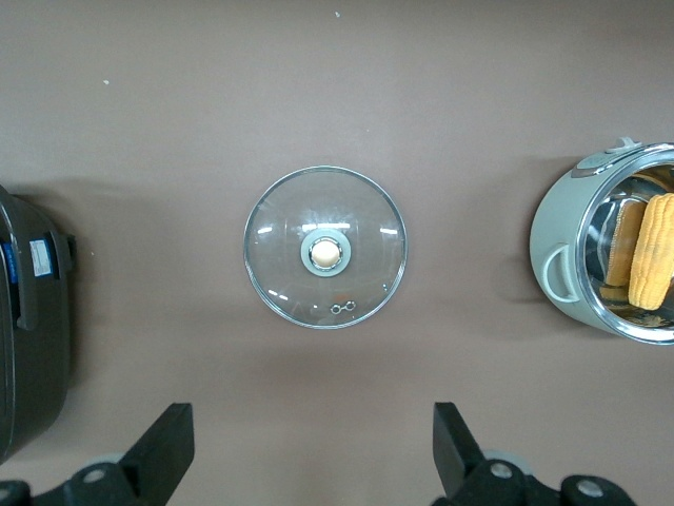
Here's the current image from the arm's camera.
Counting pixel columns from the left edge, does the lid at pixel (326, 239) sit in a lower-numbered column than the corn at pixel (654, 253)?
yes
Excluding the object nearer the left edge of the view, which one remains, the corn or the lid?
the corn
